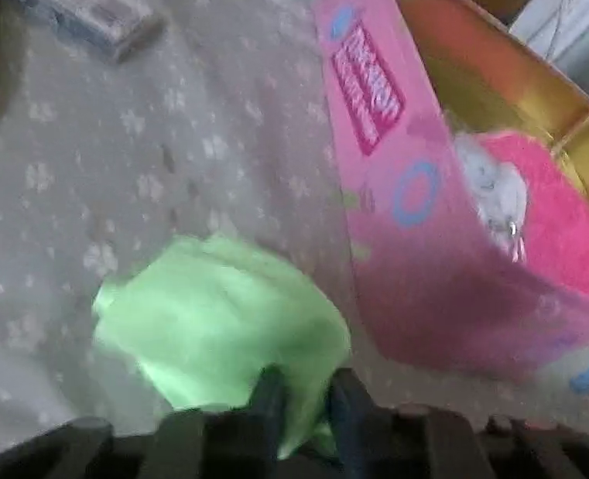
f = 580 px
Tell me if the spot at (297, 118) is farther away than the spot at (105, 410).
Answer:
yep
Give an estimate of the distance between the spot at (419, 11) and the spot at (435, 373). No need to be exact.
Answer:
about 12 inches
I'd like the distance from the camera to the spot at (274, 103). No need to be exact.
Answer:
about 11 inches
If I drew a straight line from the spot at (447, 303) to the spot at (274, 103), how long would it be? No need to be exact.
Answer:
about 6 inches
